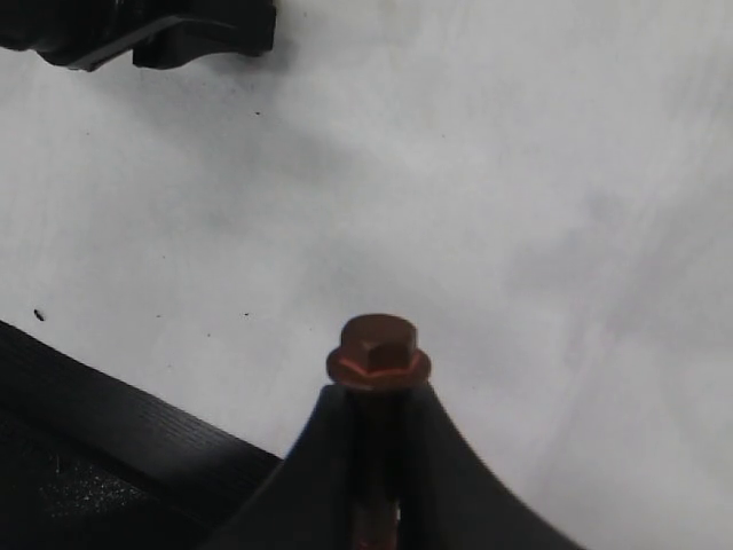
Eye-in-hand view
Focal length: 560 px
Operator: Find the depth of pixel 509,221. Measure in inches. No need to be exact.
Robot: ~11in
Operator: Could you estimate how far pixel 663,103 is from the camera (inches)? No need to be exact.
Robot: ~11in
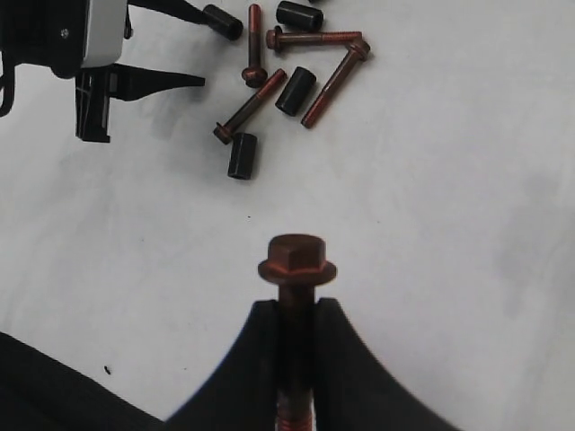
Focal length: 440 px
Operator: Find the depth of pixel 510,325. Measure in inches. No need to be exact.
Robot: ~10in
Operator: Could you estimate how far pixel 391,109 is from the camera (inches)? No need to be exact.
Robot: ~13in
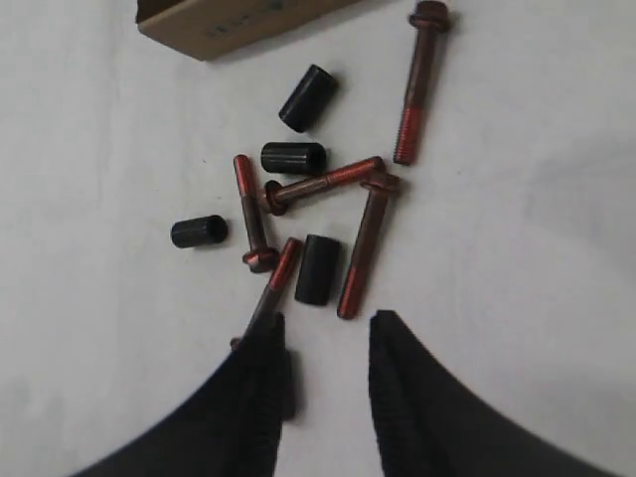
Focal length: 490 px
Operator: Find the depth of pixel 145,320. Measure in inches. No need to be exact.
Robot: ~13in
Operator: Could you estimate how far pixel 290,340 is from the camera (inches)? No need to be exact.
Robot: ~10in
